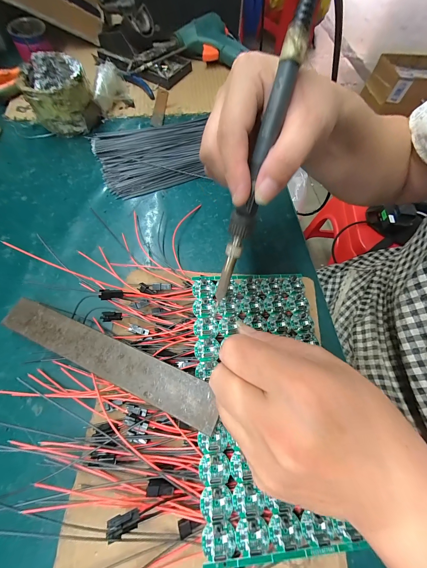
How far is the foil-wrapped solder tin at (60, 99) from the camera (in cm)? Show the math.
Edges: (40, 51), (75, 136)
Physical size: about 12.6 cm
Size in the image = sqrt((75 - 40)^2 + (136 - 51)^2) = 92 px
Focal length: about 240 px
Depth = focal length * physical size / size in the image = 240 * 12.6 / 92 = 32.9 cm
